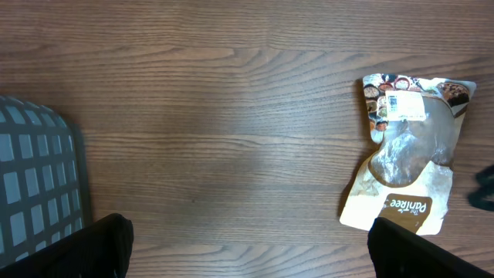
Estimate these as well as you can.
the packet from gripper fingertips	317 mm
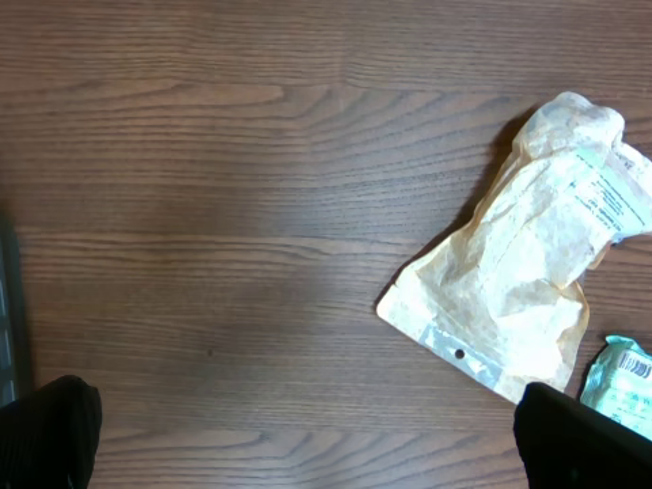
the beige pouch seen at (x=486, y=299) from gripper fingertips	273 mm
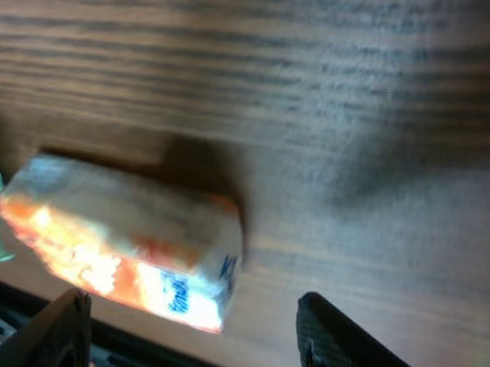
the packet seen at (x=134, y=237) from gripper fingertips	26 mm
